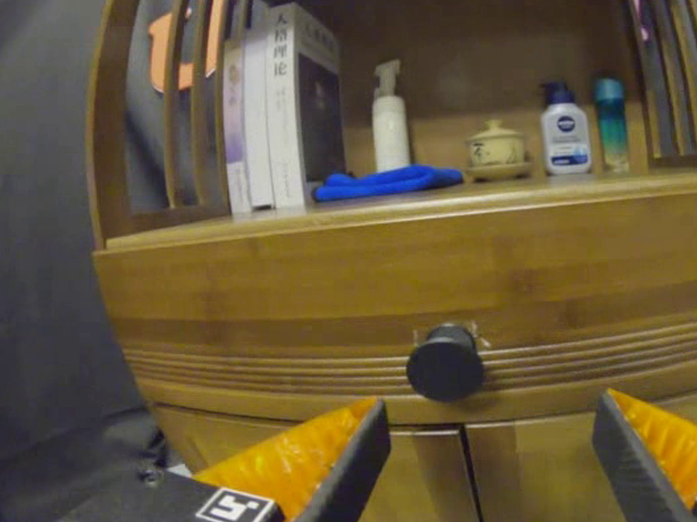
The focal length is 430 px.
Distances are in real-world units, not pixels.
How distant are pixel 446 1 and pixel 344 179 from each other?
13.36 inches

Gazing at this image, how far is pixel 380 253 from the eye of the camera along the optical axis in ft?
0.756

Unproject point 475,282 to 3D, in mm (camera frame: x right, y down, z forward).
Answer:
(66, 13, 217)

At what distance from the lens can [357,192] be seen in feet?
1.450

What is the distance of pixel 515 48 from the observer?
18.72 inches

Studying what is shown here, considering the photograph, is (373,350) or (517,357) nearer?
(517,357)

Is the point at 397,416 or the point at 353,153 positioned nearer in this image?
the point at 397,416

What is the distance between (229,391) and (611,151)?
524 mm

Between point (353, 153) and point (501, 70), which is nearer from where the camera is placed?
point (501, 70)

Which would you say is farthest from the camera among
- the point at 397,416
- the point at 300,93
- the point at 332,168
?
the point at 332,168

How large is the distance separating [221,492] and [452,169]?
0.498 m

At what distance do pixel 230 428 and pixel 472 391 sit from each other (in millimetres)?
203

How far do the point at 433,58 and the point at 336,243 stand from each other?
424mm

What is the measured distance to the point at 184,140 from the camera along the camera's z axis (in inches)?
16.73

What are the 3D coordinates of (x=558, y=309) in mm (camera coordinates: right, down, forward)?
(110, 32, 206)

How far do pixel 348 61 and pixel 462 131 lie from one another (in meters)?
0.206

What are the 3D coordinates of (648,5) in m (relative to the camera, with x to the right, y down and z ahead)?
(0.334, -0.367, 0.330)

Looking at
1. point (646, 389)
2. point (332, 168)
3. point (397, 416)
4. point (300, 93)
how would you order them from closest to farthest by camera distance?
point (646, 389), point (397, 416), point (300, 93), point (332, 168)

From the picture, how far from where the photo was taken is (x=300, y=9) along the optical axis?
420mm

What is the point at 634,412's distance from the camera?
0.108m

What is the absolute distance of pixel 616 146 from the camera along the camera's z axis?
444mm

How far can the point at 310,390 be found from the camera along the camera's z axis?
0.267 m

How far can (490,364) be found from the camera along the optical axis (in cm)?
22.4
